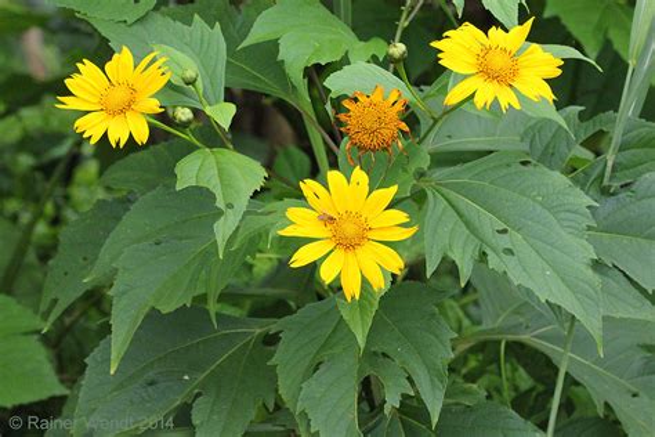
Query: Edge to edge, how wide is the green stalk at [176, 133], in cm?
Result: 0.3 cm
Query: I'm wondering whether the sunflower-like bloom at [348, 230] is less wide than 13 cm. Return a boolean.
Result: true
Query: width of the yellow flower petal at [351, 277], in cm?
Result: 1.2 cm
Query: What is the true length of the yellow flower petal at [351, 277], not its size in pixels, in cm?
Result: 3.1 cm
